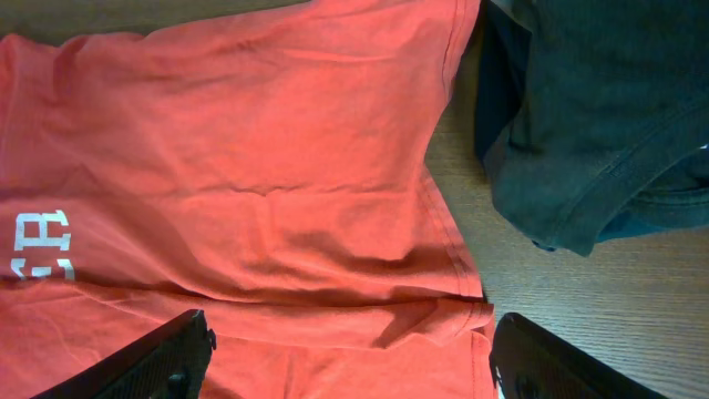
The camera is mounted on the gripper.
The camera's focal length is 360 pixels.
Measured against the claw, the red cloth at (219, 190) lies left.
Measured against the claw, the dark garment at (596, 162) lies right.
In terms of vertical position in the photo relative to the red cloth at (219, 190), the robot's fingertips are further down.
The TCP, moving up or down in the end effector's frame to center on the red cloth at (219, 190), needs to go 4.5 cm down.
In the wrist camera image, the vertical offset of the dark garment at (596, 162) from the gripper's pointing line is 0.7 cm up.
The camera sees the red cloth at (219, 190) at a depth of 29.6 cm.
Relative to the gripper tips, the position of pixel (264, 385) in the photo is lower.
